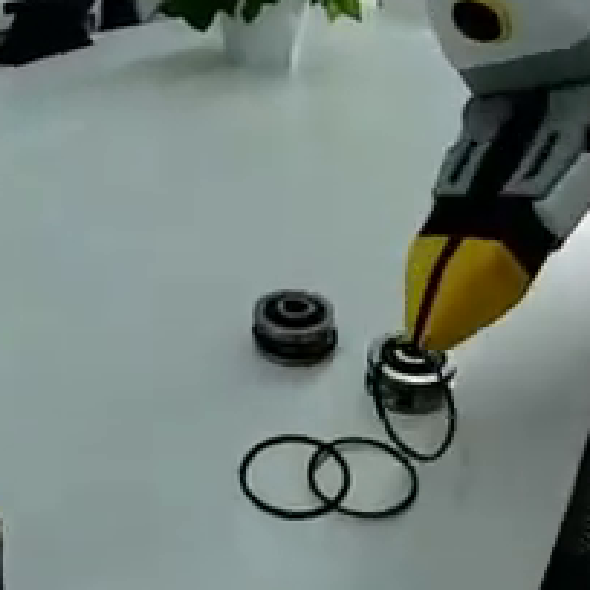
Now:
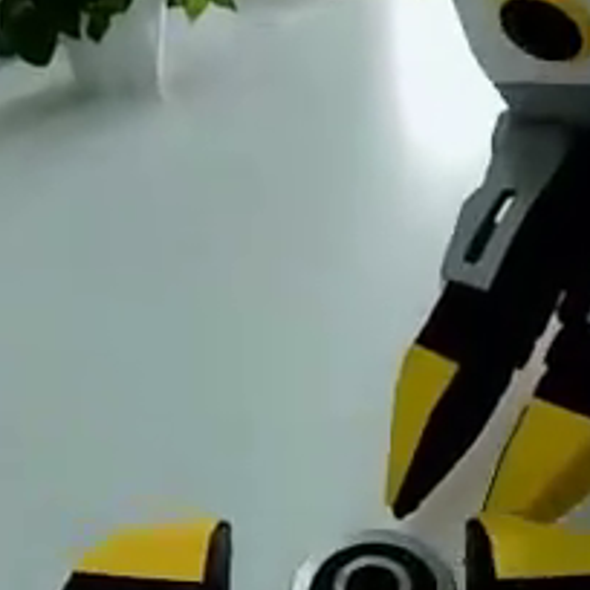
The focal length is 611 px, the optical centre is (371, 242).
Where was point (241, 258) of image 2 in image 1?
[306, 184]
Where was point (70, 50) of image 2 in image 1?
[225, 24]
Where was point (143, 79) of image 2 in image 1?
[280, 60]
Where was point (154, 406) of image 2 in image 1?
[225, 237]
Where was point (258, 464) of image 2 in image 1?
[271, 271]
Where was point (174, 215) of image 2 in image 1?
[273, 153]
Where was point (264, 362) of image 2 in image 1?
[296, 233]
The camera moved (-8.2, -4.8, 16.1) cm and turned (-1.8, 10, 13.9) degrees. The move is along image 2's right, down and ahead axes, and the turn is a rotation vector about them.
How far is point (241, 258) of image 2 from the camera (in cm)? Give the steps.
Same point in image 1: (306, 184)
Lens distortion: small
With the camera's turn undone = (306, 184) rotated by (1.8, -10, -13.9) degrees = (181, 193)
Shift in y = 193 - 258 = -65 px
Pixels from centre = 193 - 242 = -49 px
Depth = (focal length * move down - pixels from centre * move ahead) / shift = (611 * (-4.8) - (-49) * 16.1) / (-65) = (-2932.8 - (-788.9)) / (-65) = -2143.9 / (-65) = 33.0 cm
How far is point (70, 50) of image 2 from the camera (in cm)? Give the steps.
Same point in image 1: (225, 24)
Lens distortion: too large to triangulate
Estimated depth ≈ 69.7 cm
